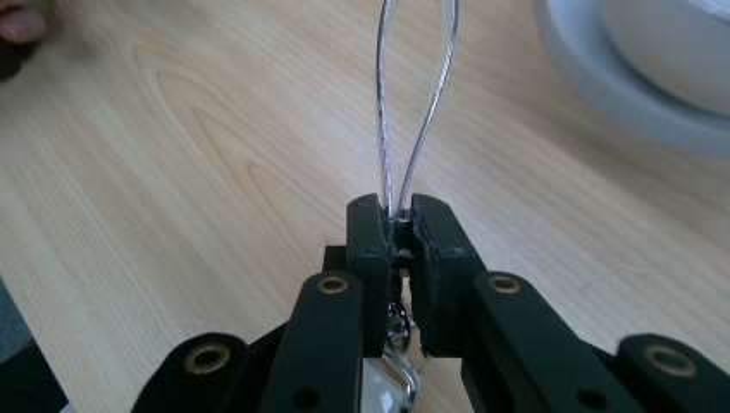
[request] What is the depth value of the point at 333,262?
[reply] ~8.7 centimeters.
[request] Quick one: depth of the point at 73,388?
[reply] ~16.1 centimeters.
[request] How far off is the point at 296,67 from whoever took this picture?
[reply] ~21.0 centimeters.
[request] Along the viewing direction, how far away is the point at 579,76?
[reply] ~18.0 centimeters.
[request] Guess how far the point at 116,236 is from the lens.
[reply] ~18.5 centimeters.
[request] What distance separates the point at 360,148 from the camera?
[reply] ~18.8 centimeters.
